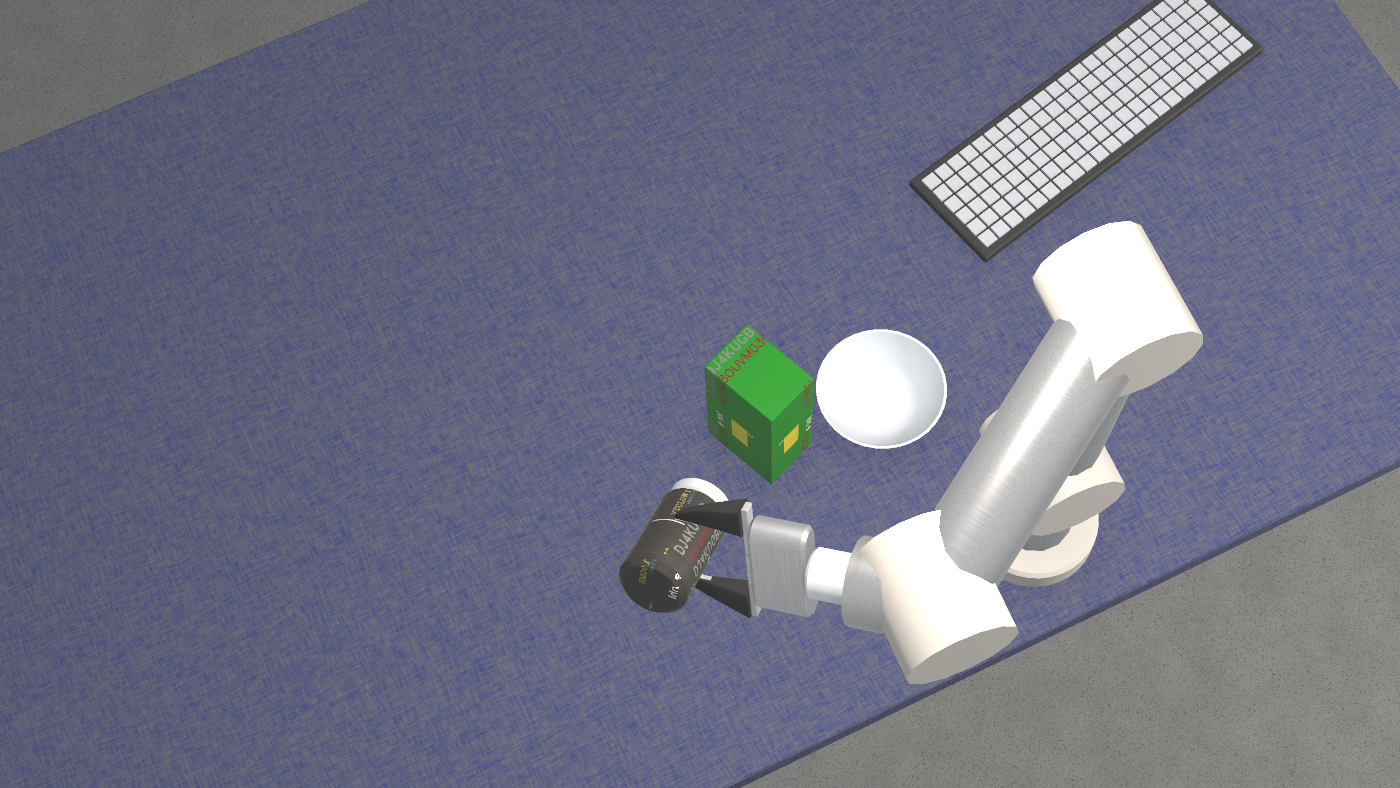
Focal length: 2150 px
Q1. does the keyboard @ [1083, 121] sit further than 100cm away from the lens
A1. Yes

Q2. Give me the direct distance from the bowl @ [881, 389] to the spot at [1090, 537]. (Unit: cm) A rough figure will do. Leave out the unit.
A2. 28

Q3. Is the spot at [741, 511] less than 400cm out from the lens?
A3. Yes

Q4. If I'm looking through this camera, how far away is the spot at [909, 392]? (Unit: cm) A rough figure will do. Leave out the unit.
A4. 236

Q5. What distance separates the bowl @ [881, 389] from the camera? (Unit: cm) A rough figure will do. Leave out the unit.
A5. 236

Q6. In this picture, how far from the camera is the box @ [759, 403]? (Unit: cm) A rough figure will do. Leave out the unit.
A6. 217

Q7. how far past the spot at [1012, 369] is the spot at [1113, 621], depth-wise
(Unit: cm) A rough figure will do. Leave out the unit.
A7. 57

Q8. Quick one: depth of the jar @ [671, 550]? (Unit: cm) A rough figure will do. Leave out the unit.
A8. 187

